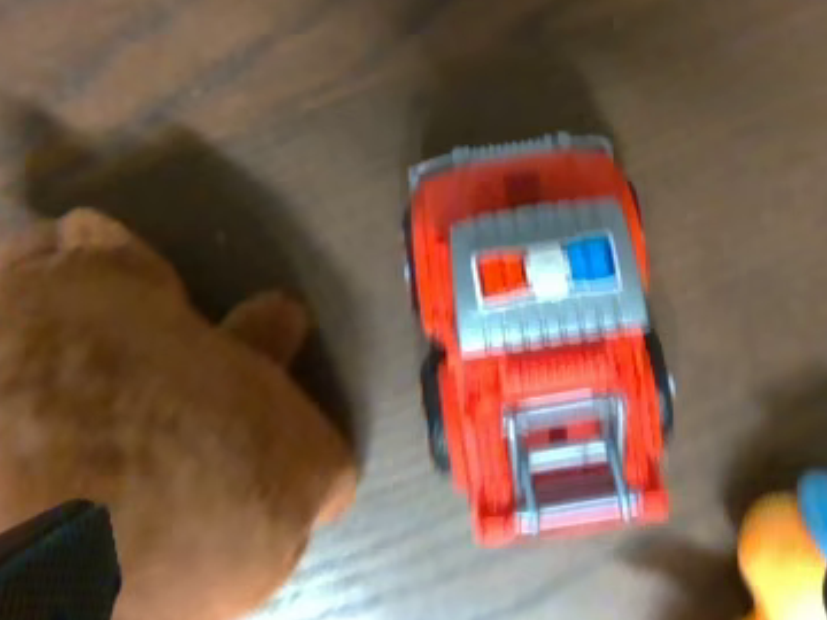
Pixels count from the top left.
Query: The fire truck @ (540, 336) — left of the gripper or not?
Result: No
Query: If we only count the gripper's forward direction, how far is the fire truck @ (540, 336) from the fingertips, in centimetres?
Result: 6.4cm
